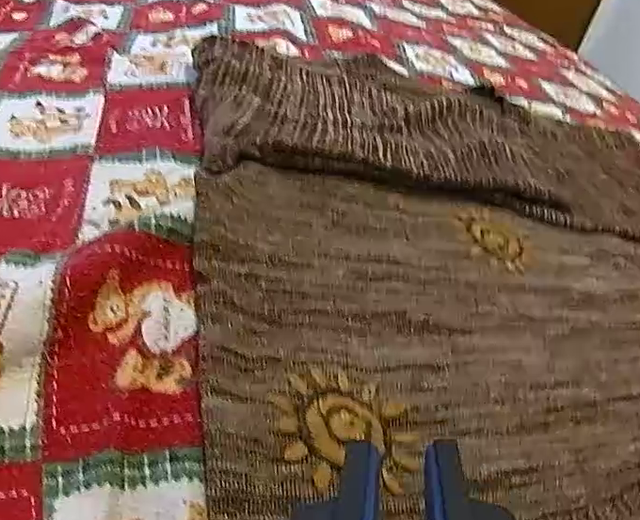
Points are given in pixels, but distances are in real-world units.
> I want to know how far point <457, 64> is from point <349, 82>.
23.8 cm
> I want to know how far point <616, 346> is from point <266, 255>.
17.5 cm
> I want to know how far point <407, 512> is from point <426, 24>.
67.3 cm
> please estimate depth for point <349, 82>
41.5 cm
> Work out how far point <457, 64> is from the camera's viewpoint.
59.8 cm
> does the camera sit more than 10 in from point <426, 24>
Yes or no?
yes
